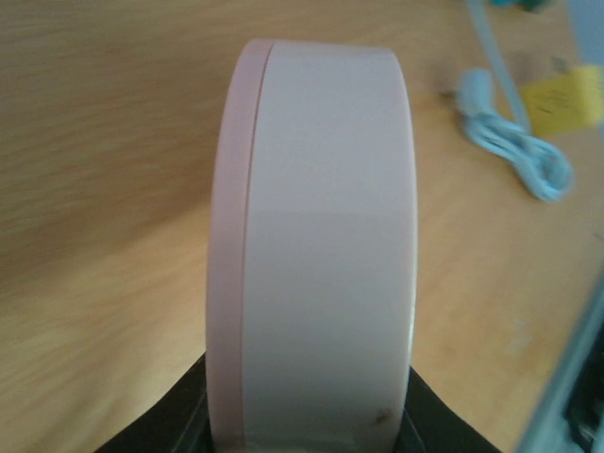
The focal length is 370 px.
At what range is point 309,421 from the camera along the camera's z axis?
0.060 metres

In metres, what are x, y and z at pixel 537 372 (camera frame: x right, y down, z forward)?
(0.249, 0.155, 0.382)

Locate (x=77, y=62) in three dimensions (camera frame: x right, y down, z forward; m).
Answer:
(-0.101, -0.074, 0.167)

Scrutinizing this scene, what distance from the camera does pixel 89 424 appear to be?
159mm

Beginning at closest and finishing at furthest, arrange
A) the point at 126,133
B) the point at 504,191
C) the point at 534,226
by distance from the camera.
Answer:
the point at 126,133, the point at 504,191, the point at 534,226

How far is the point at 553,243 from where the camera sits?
42.2 cm

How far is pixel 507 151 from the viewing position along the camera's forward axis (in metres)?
0.345

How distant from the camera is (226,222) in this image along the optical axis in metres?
0.055

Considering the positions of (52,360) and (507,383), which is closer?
(52,360)

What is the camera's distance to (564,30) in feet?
1.585

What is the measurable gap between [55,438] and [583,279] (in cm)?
55.8

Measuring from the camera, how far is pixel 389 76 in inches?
2.72

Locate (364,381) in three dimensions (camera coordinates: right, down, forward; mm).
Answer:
(10, 25, 58)

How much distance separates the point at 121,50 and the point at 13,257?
10.6 centimetres

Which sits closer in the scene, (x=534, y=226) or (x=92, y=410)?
(x=92, y=410)

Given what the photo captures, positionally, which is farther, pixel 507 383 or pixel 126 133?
pixel 507 383

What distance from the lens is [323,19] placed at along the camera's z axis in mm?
252

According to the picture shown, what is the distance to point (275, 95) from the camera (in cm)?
6.3

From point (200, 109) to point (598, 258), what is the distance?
1.833 ft

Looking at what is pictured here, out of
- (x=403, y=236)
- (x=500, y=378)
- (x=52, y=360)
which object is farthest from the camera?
(x=500, y=378)

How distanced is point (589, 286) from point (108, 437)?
55.4 centimetres

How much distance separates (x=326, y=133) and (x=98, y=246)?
14.5cm
